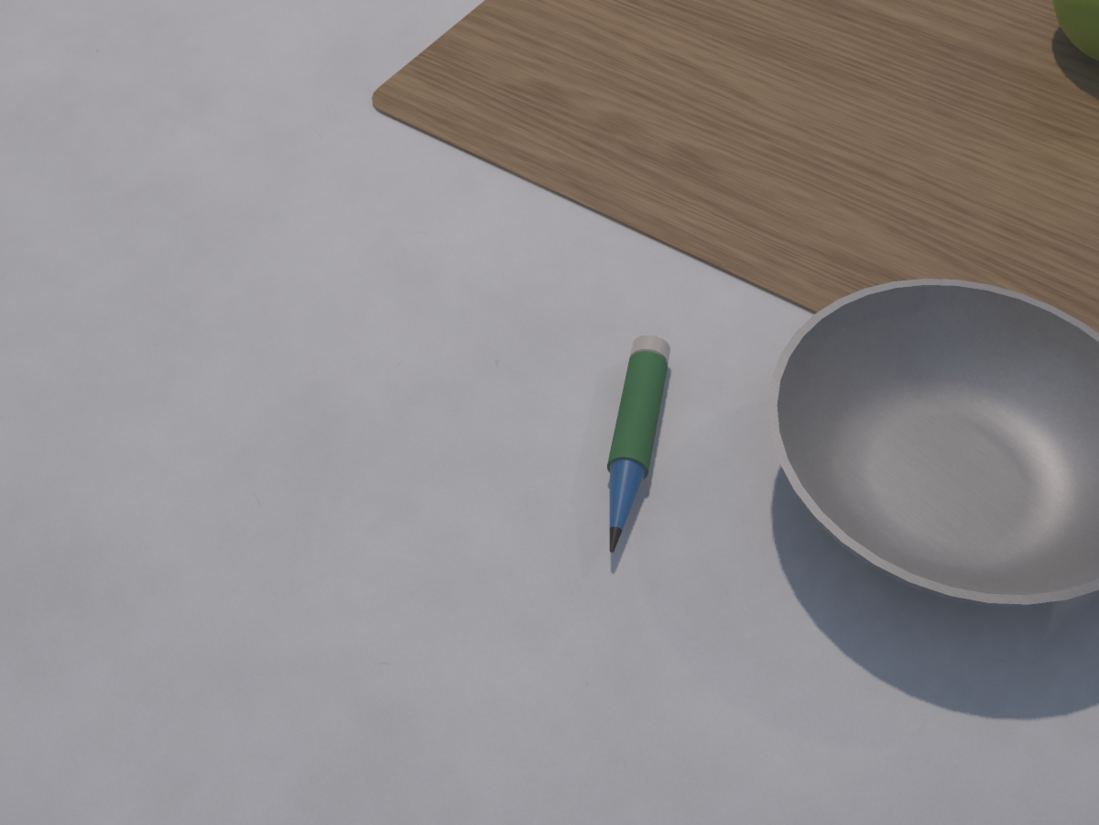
From where this photo was taken, how far away is the spot at pixel x=1071, y=257, in millimetres?
=> 473 millimeters
Please compute the straight-line distance between the marker at x=636, y=427 and the spot at pixel x=854, y=221. (Unit: millimetres)
=> 147 millimeters
How far is the bowl at x=948, y=438 from me, looking through this camera, in millimetres?
=> 414 millimeters
Quick one: depth of the marker at x=636, y=427, in millimetres?
=> 407 millimeters
